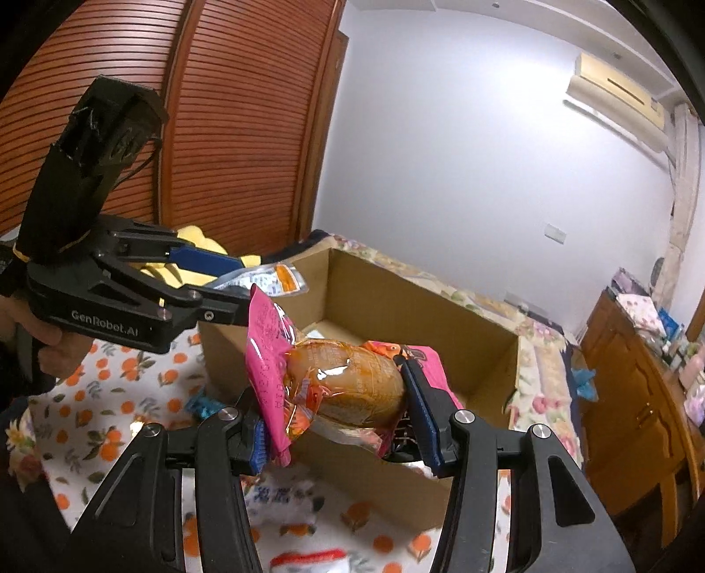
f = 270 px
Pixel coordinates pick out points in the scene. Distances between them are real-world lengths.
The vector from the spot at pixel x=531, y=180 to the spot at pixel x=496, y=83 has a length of 75 cm.
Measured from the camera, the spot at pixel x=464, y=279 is 197 cm away.
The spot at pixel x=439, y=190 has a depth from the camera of 182 cm.
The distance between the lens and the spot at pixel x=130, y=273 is 11 cm.
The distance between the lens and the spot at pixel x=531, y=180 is 143 cm.
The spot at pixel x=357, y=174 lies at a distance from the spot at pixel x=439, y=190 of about 69 cm.
